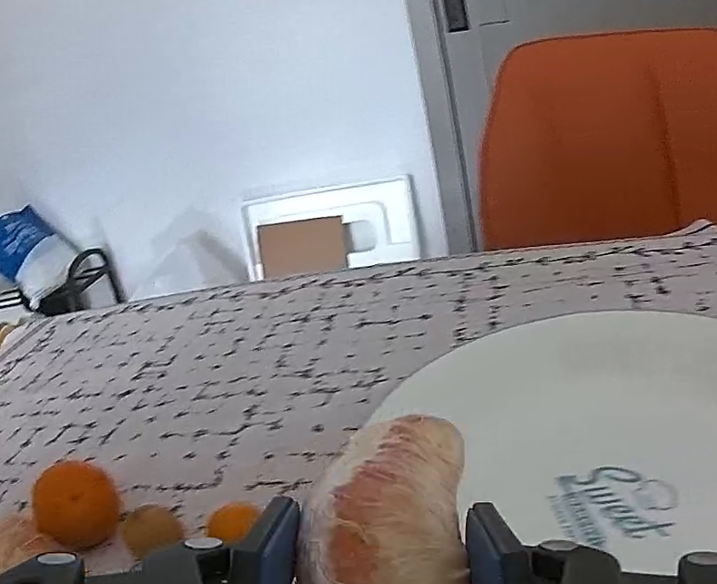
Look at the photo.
i need the depth for pixel 314,178
[cm] Tell me briefly.
Answer:
Its depth is about 181.9 centimeters.
Need depth of pixel 561,227 from the camera. [cm] Tell me briefly.
Answer:
The depth is 70.3 centimeters.
For pixel 385,563 and pixel 610,72, whose distance to the camera is larger? Tell me briefly.
Answer:
Pixel 610,72 is deeper.
Guess how far pixel 227,238 is from the lens. [cm] Tell me briefly.
Answer:
It's roughly 192.9 centimeters from the lens.
How far back from the lens is pixel 76,486 (cm)? Tell me briefly.
Answer:
28.5 centimeters.
Using depth, how far is pixel 76,486 from pixel 610,72 (cm)? Tell me briefly.
Answer:
I get 71.1 centimeters.
